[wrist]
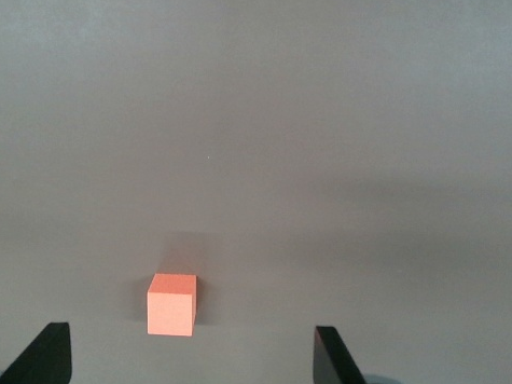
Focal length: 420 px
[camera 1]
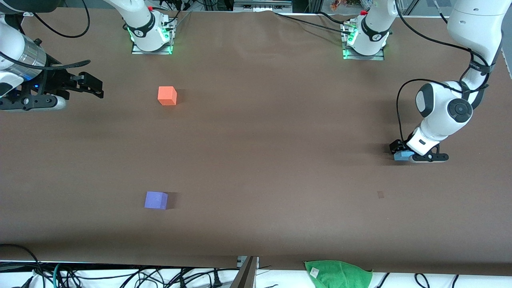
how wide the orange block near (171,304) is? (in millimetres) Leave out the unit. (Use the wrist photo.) 67
